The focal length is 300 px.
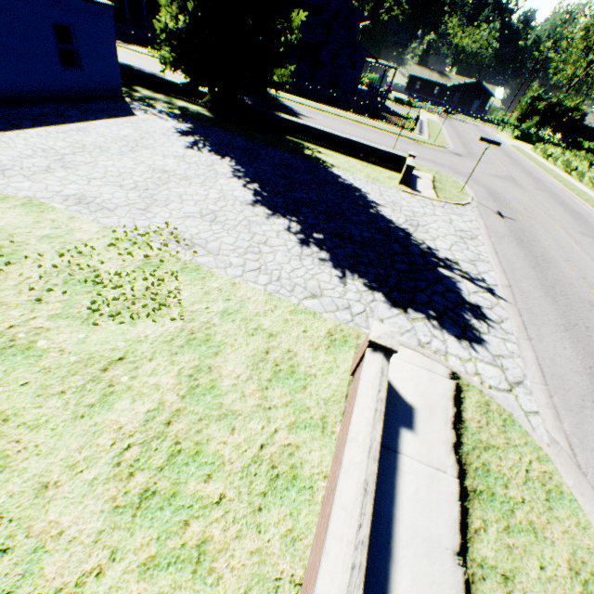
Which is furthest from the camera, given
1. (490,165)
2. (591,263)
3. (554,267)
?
(490,165)

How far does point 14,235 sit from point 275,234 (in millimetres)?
5406

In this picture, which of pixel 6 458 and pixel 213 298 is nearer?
pixel 6 458

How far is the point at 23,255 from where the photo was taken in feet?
17.7

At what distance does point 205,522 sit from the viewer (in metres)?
3.12

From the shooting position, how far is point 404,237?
969 cm

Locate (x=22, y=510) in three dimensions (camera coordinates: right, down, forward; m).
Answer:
(-2.66, 2.07, 2.88)

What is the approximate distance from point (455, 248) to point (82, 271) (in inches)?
400

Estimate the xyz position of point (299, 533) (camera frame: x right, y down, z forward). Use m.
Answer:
(0.03, 2.56, 3.22)

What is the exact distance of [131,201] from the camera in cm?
764

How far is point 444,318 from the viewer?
6676 mm

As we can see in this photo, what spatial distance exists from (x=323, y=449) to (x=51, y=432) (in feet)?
10.7

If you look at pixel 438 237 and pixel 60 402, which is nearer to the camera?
pixel 60 402

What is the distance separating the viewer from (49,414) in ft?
11.7

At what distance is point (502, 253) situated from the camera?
34.2 feet

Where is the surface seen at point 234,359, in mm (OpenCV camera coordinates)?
(-995, 995, 4719)

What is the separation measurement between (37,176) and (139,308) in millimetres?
5671

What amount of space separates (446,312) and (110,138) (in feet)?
40.4

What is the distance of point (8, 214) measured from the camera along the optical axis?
20.3ft

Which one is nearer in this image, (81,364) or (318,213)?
(81,364)

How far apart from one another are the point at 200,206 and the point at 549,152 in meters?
44.4

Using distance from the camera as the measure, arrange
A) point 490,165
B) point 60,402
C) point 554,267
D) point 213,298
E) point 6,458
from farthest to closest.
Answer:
point 490,165
point 554,267
point 213,298
point 60,402
point 6,458

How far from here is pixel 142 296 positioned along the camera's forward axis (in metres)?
5.30
